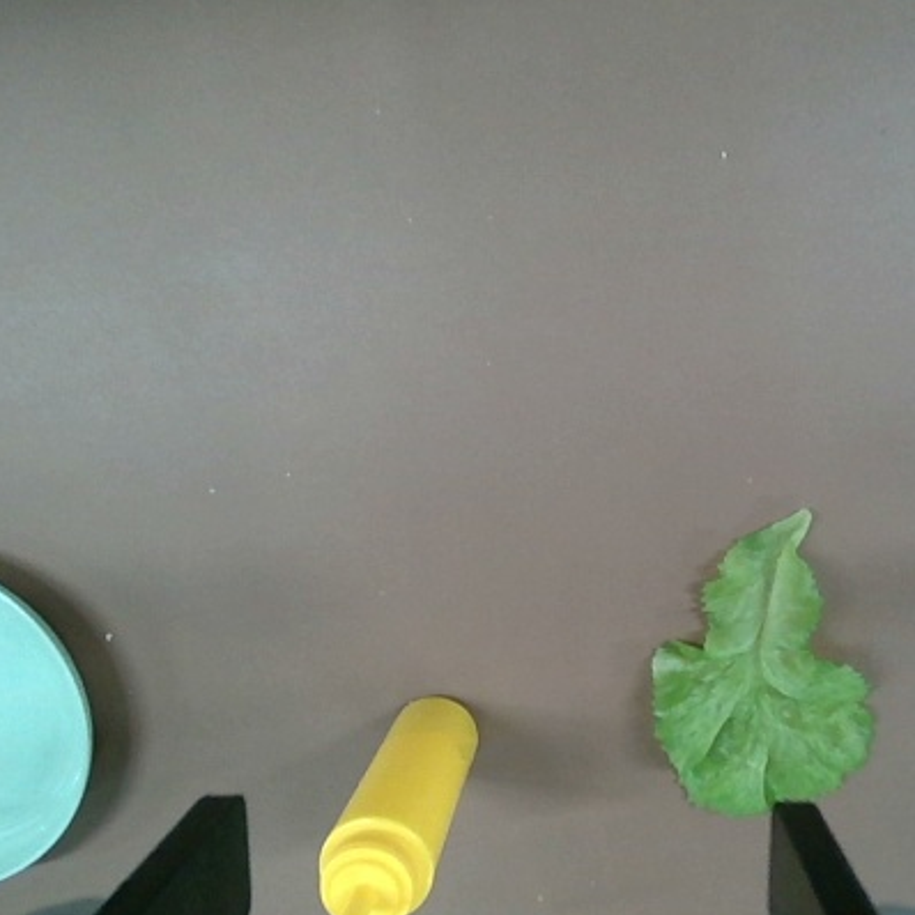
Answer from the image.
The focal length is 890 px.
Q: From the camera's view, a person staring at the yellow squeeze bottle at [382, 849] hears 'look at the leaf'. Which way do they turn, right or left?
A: Right
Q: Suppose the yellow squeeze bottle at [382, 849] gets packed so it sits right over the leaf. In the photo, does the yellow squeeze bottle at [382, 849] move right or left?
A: Right
